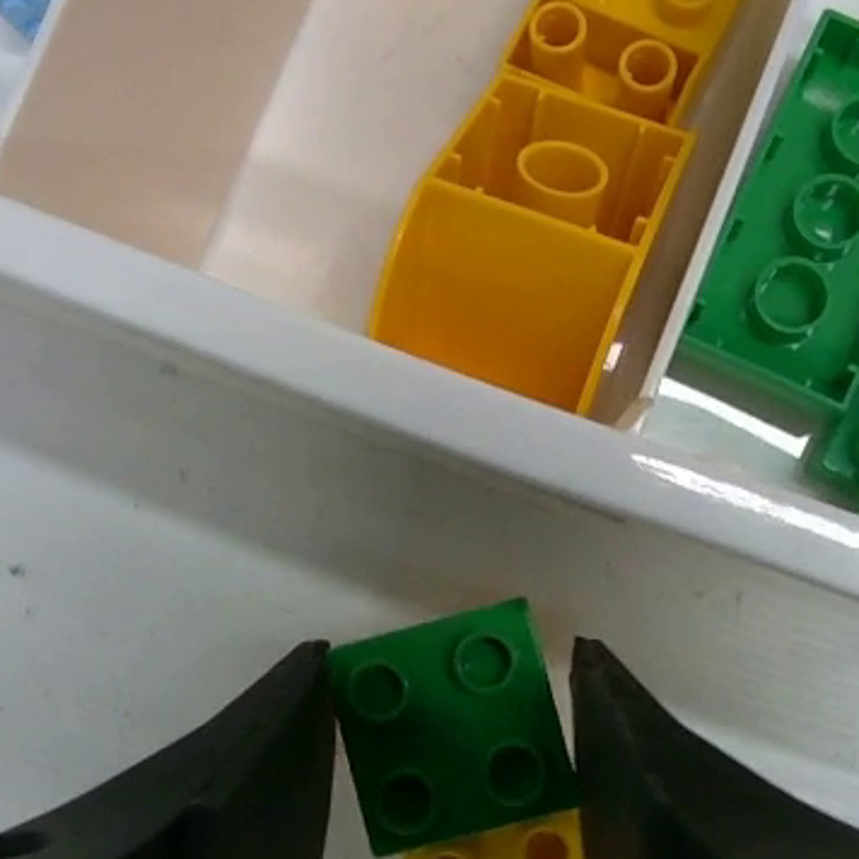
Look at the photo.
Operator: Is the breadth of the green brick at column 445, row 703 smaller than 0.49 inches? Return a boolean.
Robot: False
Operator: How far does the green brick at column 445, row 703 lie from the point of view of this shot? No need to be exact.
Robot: About 14 centimeters
